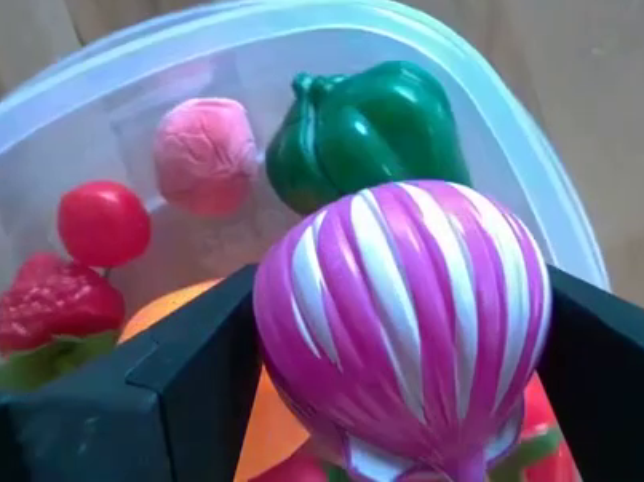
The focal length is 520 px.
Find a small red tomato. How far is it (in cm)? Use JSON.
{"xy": [103, 213], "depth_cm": 13.2}
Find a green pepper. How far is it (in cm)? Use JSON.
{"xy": [365, 136], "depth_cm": 11.6}
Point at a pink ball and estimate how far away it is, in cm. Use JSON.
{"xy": [205, 147], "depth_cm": 13.7}
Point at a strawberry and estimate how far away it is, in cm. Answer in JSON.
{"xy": [59, 312], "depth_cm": 13.2}
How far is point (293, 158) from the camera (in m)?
0.12
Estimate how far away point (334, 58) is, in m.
0.15
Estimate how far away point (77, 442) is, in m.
0.04
